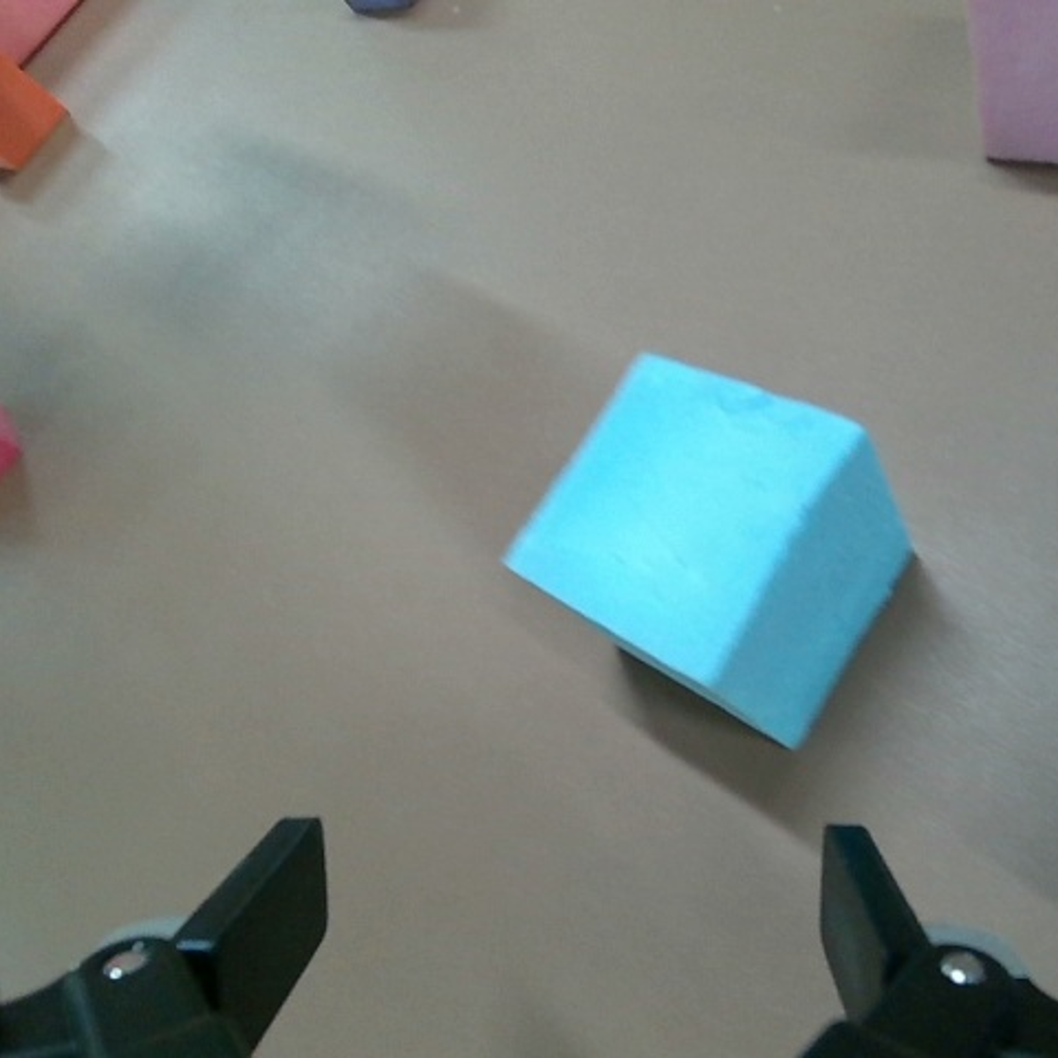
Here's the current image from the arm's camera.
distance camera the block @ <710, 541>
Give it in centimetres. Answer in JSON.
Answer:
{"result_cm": 17.4}
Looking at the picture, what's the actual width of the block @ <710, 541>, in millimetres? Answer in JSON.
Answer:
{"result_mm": 83}
